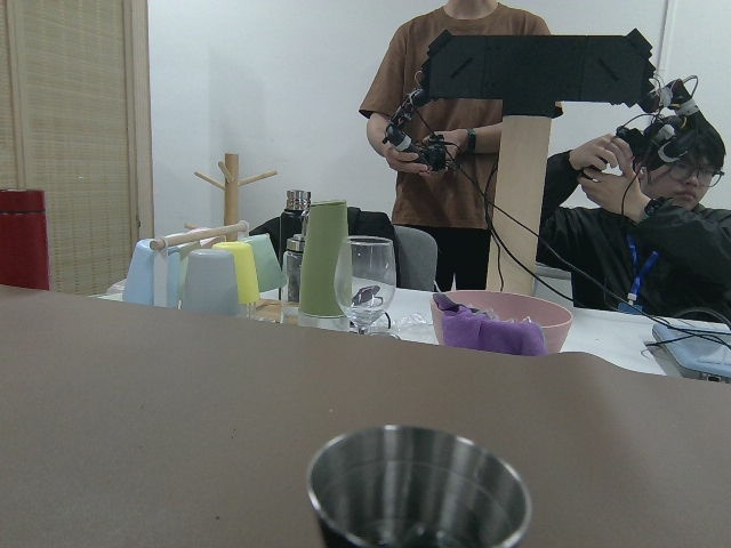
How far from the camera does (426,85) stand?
111.0 cm

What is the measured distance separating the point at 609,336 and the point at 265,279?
629 millimetres

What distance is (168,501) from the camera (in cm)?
28.1

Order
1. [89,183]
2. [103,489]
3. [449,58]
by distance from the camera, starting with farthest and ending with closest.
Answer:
[89,183]
[449,58]
[103,489]

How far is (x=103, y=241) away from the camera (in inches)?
69.79

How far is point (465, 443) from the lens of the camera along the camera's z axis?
132 mm

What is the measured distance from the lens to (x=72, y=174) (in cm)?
162.5

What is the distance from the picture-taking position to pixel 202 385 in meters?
0.43

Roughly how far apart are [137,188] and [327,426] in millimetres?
1763

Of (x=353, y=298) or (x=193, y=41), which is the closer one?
(x=353, y=298)

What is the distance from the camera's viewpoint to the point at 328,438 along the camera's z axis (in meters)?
0.35

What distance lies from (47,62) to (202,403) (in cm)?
151.9

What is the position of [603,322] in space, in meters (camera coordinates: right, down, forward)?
(0.477, 0.091, 1.067)

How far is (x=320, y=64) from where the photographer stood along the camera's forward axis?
2424mm

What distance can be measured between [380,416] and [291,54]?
236.8cm

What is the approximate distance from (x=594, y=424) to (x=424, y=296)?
0.81 metres

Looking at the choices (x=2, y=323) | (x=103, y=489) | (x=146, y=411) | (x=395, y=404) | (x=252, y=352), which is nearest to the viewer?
(x=103, y=489)

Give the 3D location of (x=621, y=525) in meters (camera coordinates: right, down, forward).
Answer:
(0.136, 0.133, 0.282)

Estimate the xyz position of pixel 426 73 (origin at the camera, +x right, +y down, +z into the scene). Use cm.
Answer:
(12.4, -42.0, 109.5)

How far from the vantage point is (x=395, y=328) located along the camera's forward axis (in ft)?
2.96

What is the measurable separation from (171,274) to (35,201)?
0.683 feet

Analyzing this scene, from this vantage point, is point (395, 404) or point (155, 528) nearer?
point (155, 528)

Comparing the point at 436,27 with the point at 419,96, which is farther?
the point at 436,27
